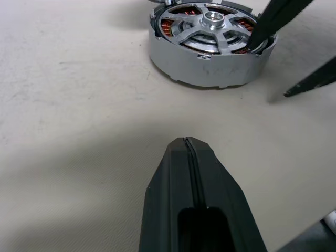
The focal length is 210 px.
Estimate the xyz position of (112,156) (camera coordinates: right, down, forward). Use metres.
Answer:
(-0.030, 0.017, 0.112)

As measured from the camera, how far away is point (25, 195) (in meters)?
0.097

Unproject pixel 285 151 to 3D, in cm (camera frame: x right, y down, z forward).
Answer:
(6.8, 1.5, 11.8)

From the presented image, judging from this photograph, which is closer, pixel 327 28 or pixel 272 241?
pixel 272 241

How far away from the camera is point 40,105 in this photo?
0.433 feet

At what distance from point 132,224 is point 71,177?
39mm

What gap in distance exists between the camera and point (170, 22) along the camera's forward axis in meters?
0.163

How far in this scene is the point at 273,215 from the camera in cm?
9.7

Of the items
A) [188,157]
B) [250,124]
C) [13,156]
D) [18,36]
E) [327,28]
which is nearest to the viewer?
[188,157]

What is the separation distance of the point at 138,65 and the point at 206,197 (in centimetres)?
12.8

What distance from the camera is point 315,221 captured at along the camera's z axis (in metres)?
0.096

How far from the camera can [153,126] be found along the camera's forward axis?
0.125 m

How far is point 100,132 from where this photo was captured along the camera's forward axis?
12.1 cm

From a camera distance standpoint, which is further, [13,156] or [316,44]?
[316,44]

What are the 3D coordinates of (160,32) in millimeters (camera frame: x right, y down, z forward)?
(-5, -66, 147)

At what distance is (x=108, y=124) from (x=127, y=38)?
100 millimetres

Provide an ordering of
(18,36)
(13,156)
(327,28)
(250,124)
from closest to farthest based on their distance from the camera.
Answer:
(13,156) → (250,124) → (18,36) → (327,28)

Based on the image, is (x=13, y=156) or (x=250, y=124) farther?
(x=250, y=124)

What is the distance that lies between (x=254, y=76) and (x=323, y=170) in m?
0.074

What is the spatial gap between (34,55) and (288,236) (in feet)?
0.681

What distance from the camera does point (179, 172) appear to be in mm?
68

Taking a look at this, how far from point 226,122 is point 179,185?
7.7 cm

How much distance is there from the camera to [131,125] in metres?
0.125
